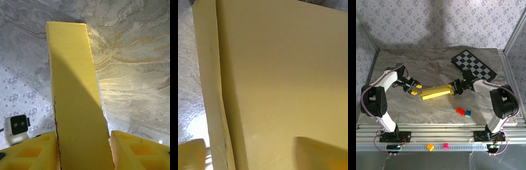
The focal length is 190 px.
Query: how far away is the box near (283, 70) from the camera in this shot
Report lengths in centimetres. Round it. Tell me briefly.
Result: Close to 14 cm.
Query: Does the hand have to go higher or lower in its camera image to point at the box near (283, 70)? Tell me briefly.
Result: Up, toward the box near (283, 70).
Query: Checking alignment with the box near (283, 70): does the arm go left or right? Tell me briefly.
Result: Right, that's it.
